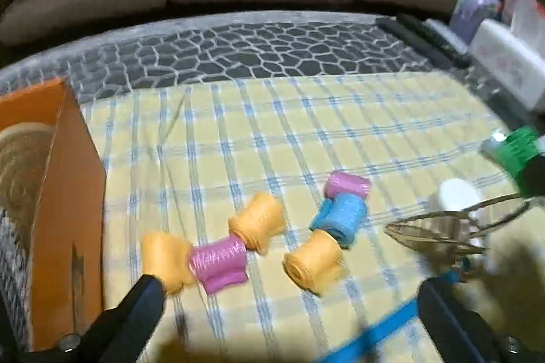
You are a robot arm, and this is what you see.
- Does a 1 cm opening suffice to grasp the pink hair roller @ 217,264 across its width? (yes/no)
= no
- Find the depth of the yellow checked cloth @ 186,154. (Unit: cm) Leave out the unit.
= 23.8
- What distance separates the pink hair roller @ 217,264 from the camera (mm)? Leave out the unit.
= 168
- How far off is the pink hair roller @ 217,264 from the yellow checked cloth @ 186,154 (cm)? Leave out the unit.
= 10.8
